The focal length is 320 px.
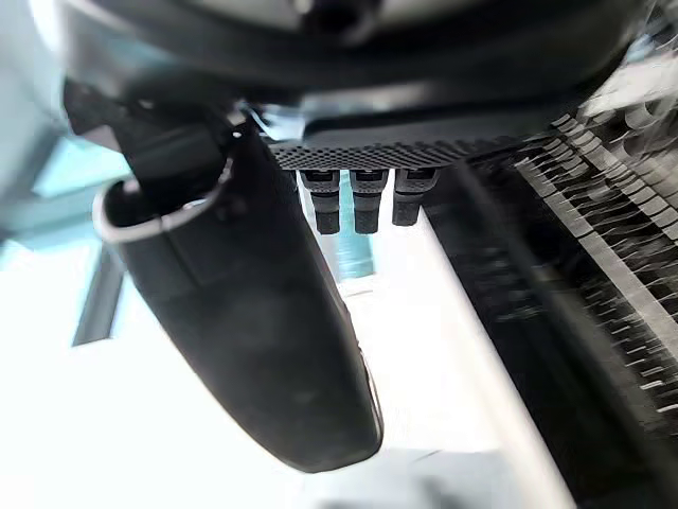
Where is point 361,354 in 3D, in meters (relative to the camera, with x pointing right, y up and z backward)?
(0.005, -0.028, -0.095)

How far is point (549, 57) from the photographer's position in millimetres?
44

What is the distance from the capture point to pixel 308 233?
0.07 metres

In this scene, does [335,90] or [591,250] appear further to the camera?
[591,250]

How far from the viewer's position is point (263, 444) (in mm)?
77

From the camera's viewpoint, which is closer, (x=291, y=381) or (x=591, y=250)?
(x=291, y=381)

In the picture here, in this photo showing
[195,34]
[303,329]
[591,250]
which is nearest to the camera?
[195,34]

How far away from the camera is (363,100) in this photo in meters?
0.05

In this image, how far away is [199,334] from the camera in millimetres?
60

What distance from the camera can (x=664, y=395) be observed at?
336mm

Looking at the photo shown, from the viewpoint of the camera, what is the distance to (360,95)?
1.94 inches

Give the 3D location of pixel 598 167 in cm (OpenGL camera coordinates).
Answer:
(41.2, 15.0, -51.8)

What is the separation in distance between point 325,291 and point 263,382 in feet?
0.08

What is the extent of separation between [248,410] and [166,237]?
0.04 meters

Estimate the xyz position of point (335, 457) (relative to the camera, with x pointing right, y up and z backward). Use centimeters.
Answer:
(-0.3, -5.3, -8.5)

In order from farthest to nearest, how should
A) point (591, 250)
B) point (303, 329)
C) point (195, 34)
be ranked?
point (591, 250), point (303, 329), point (195, 34)

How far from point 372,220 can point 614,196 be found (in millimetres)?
514

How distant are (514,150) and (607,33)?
2.053 feet

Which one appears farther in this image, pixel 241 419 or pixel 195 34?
pixel 241 419

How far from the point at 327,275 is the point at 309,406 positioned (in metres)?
0.03

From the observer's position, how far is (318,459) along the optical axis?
0.08m

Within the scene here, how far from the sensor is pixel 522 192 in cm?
52.1

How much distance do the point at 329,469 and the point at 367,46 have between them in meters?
0.10
